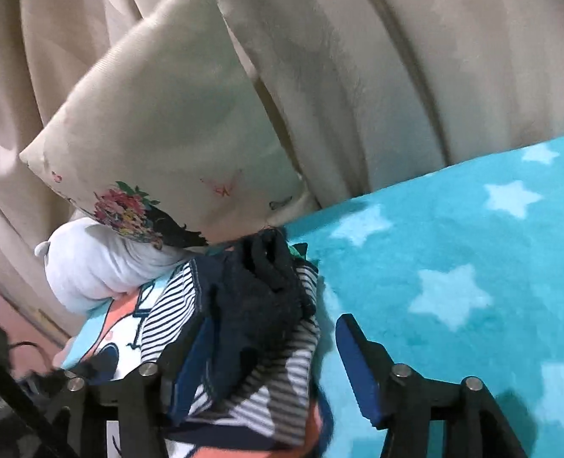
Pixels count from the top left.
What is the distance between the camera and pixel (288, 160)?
Somewhere near 10.5in.
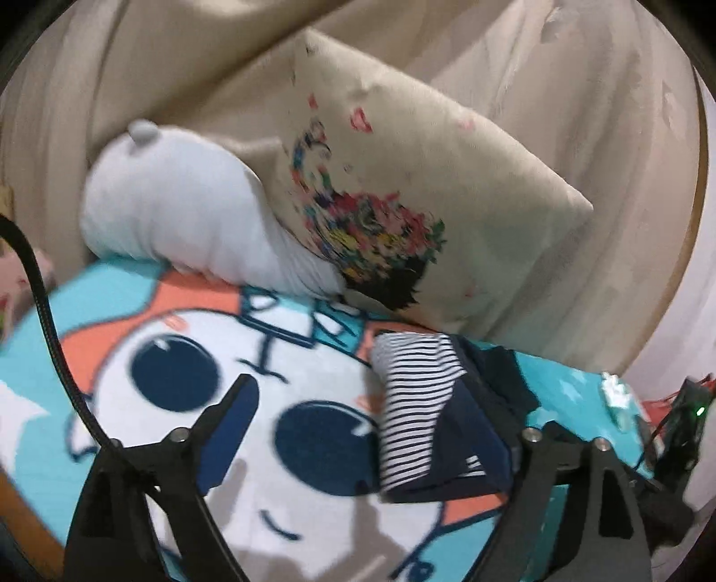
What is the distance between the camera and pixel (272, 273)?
Somewhere near 13.0in.
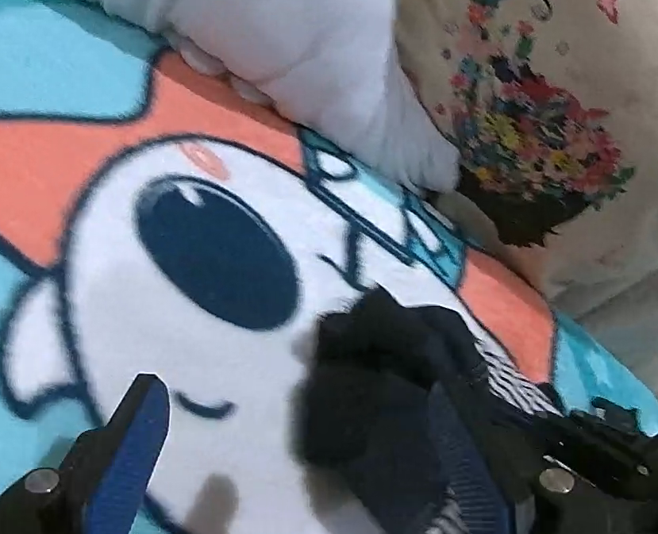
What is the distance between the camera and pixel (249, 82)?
Somewhere near 13.6in.
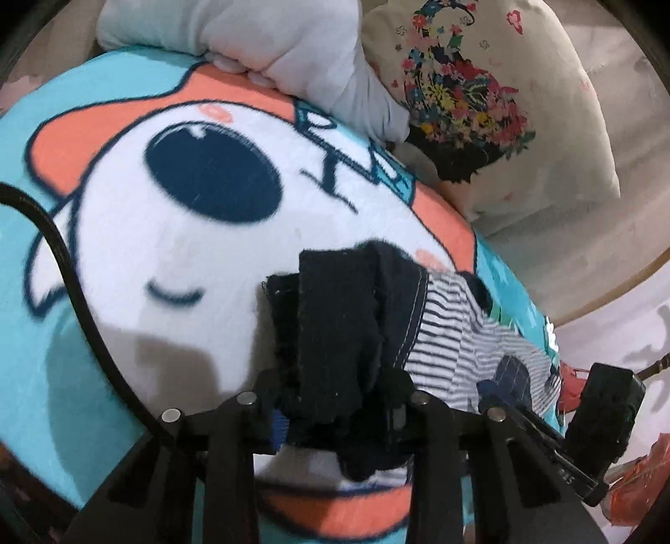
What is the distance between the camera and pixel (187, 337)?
Somewhere near 3.7in.
